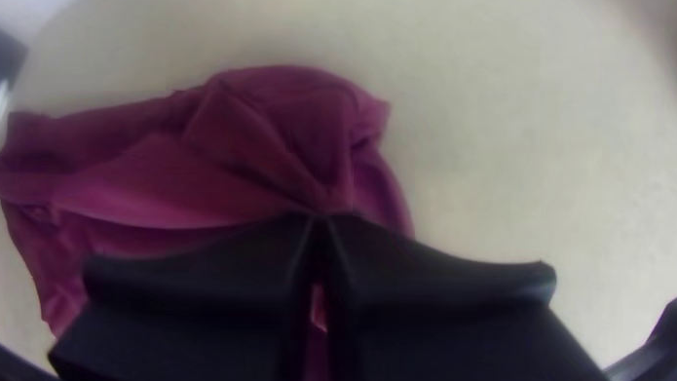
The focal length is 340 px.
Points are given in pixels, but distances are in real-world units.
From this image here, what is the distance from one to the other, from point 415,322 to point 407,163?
0.097 metres

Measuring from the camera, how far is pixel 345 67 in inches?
6.02

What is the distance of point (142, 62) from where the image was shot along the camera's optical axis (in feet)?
0.719

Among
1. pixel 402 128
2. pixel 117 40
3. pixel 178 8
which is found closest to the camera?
pixel 402 128

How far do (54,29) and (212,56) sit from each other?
0.509 m

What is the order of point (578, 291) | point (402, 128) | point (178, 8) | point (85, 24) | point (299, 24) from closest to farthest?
point (578, 291), point (402, 128), point (299, 24), point (178, 8), point (85, 24)

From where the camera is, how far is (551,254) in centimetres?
10.7

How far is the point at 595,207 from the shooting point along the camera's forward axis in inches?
4.05

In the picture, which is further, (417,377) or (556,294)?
(556,294)

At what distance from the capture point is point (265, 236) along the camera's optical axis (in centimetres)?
7.3

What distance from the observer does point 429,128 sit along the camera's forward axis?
0.439 ft

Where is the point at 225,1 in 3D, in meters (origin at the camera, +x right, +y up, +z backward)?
(-0.081, 0.132, -0.200)

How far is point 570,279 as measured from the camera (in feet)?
0.334

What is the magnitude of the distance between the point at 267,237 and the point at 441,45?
4.70 inches

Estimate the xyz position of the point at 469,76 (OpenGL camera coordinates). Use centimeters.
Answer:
(5.8, 4.7, -13.2)

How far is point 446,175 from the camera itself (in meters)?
0.127

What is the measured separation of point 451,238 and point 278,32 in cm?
14.3

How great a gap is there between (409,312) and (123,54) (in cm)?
31.2

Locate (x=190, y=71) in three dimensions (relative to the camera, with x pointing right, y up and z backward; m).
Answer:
(-0.097, 0.075, -0.193)

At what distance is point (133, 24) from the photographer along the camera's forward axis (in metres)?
0.245

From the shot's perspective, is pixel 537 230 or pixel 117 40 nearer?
pixel 537 230

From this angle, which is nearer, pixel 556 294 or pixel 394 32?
pixel 556 294

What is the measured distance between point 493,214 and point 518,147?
0.029 m
